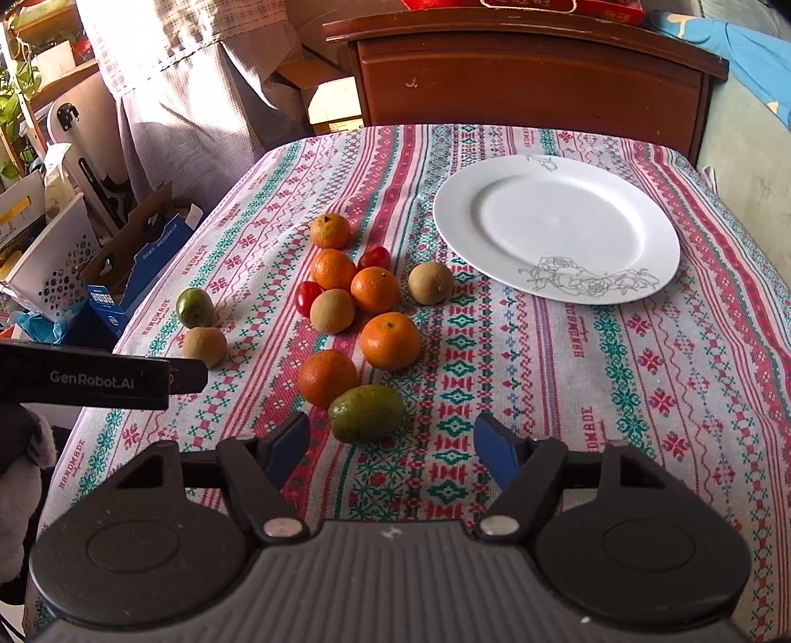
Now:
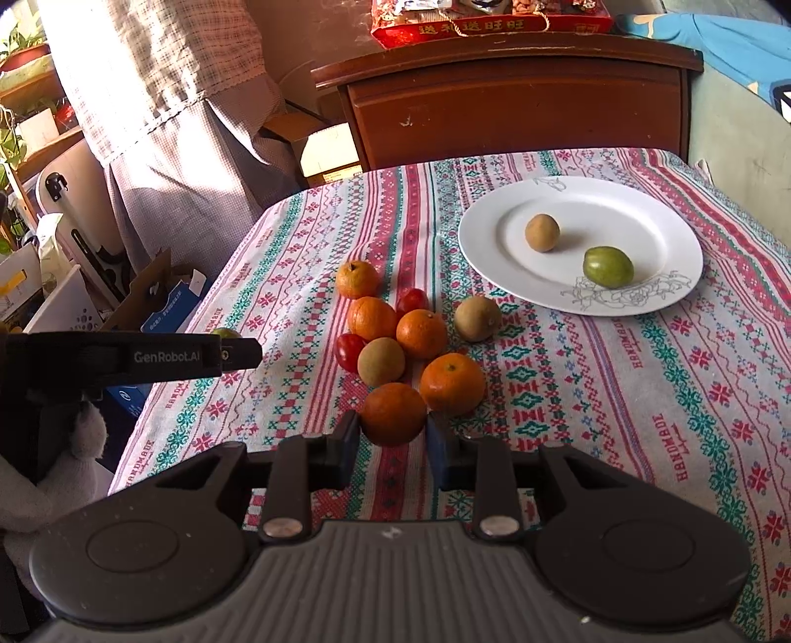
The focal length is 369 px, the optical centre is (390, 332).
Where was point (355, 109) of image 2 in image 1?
[363, 65]
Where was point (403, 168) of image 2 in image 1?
[402, 128]
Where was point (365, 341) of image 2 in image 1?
[322, 290]
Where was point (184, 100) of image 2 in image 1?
[199, 41]
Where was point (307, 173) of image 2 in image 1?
[313, 121]
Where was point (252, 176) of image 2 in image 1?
[259, 119]
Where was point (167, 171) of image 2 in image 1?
[176, 108]
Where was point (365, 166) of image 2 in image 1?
[366, 121]
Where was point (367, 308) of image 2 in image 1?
[328, 260]
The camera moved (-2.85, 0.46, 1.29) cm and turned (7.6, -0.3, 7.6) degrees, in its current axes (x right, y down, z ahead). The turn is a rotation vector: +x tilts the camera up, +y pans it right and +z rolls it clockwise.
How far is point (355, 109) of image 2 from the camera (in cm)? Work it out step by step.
Same point in image 1: (363, 65)
Lens distortion: too large to triangulate
Depth by eye ~ 39.4 cm
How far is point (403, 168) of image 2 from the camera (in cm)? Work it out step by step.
Same point in image 1: (402, 128)
Lens distortion: too large to triangulate
Depth by eye ~ 40.7 cm
